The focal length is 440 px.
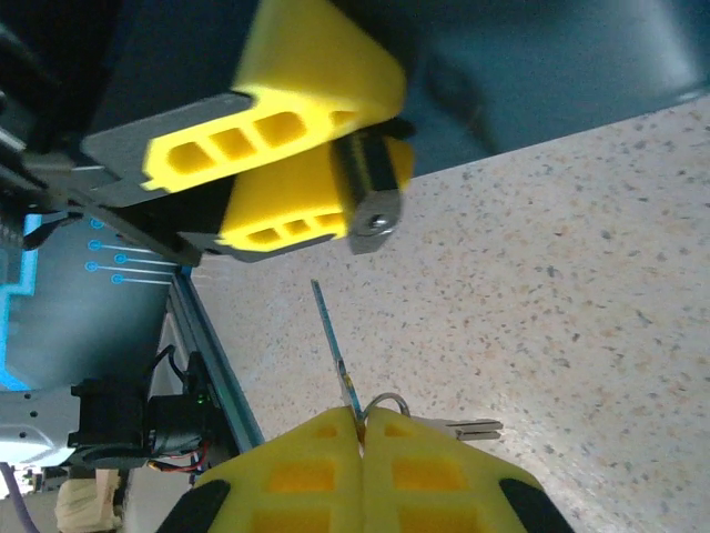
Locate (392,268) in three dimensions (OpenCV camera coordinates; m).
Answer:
(0.022, -0.002, 0.274)

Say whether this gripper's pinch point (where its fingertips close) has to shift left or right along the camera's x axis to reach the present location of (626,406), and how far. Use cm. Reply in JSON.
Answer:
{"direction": "right", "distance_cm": 9.7}

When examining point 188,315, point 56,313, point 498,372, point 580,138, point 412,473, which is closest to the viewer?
point 412,473

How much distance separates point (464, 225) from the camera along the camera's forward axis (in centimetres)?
22.9

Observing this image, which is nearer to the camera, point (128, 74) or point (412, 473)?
point (412, 473)

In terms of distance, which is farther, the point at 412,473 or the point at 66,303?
the point at 66,303

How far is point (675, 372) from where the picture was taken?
14.6 cm

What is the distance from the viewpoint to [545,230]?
0.625 feet

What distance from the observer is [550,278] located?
0.19 m

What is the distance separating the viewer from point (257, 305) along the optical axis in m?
0.44

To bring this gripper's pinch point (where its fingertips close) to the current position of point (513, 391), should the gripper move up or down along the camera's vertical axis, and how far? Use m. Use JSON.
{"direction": "down", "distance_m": 0.020}

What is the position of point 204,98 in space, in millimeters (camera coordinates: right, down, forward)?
(-31, -35, 87)

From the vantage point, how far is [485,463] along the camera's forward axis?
2.63 inches

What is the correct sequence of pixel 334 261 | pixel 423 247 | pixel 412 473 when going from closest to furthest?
pixel 412 473
pixel 423 247
pixel 334 261

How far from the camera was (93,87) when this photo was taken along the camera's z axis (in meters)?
0.11

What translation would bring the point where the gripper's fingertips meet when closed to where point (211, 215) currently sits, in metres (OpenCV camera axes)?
(-0.046, -0.052, 0.041)

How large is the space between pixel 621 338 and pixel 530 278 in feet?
0.15

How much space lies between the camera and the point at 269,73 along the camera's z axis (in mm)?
88

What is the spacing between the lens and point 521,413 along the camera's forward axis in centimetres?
19.1

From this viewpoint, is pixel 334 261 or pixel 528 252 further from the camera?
pixel 334 261

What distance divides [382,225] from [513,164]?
0.412ft

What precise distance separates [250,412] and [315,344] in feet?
0.47

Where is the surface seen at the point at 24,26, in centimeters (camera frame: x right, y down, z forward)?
(-7.4, -5.5, 9.6)

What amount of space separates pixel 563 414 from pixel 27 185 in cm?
20.0

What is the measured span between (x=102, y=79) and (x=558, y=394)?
0.631ft

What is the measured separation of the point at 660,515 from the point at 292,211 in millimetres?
159

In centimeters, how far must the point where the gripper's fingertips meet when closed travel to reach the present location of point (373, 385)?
19.0
